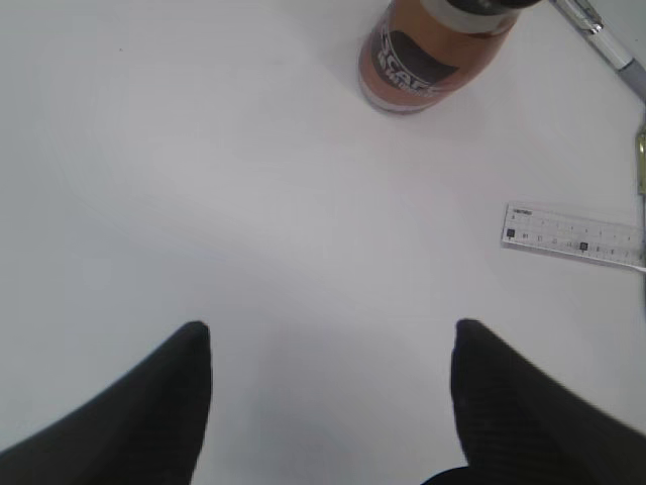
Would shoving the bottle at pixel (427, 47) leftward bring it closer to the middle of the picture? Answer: Yes.
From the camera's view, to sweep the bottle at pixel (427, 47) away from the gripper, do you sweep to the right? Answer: Yes.
